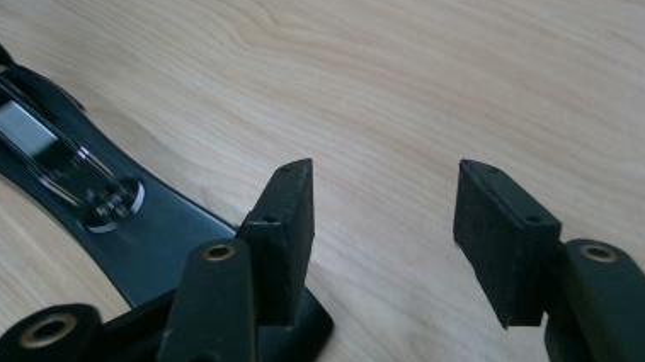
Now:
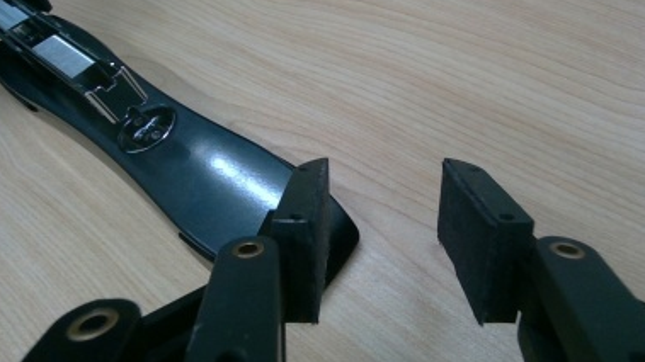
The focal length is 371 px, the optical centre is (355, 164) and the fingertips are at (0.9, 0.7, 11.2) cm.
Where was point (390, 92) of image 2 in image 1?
[370, 158]
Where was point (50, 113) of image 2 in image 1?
[5, 177]
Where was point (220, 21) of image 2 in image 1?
[196, 72]
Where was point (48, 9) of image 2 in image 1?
[10, 64]
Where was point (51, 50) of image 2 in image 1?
[8, 120]
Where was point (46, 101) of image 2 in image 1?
[2, 163]
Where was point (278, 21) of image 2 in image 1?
[256, 73]
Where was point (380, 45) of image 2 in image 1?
[360, 103]
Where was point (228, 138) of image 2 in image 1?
[201, 214]
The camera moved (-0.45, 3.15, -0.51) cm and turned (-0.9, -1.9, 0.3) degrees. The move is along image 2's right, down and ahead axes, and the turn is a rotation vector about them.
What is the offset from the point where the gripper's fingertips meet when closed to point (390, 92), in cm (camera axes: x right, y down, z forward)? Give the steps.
Match in image 1: (370, 158)
Lens distortion: small
With the camera's turn undone = (370, 158) rotated by (0.9, 1.9, -0.3) degrees = (382, 152)
Disparity in y = 152 - 92 = 60 px
Pixels from centre = 152 - 164 = -12 px
Depth = (focal length * move down - pixels from centre * move ahead) / disparity = (371 * 3.15 - (-12) * (-0.51)) / 60 = (1168.65 - 6.12) / 60 = 1162.53 / 60 = 19.4 cm
Right of the camera = (x - centre x) * depth / focal length = (390 - 355) * 19.4 / 371 = 1.8 cm
Down from the camera = (y - centre y) * depth / focal length = (92 - 164) * 19.4 / 371 = -3.8 cm
From the fingertips = (right, down, depth) - fingertips = (1.8, -3.8, 19.4) - (0.9, 0.7, 11.2) = (0.9, -4.5, 8.2) cm
Between the fingers? no
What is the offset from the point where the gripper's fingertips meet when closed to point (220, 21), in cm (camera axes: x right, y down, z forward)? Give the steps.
Match in image 1: (196, 72)
Lens distortion: small
With the camera's turn undone = (196, 72) rotated by (0.9, 1.9, -0.3) degrees = (209, 68)
Disparity in y = 68 - 21 = 47 px
Pixels from centre = 68 - 164 = -96 px
Depth = (focal length * move down - pixels from centre * move ahead) / disparity = (371 * 3.15 - (-96) * (-0.51)) / 47 = (1168.65 - 48.96) / 47 = 1119.69 / 47 = 23.8 cm
Right of the camera = (x - centre x) * depth / focal length = (220 - 355) * 23.8 / 371 = -8.7 cm
Down from the camera = (y - centre y) * depth / focal length = (21 - 164) * 23.8 / 371 = -9.2 cm
From the fingertips = (right, down, depth) - fingertips = (-8.7, -9.2, 23.8) - (0.9, 0.7, 11.2) = (-9.6, -9.9, 12.6) cm
Between the fingers? no
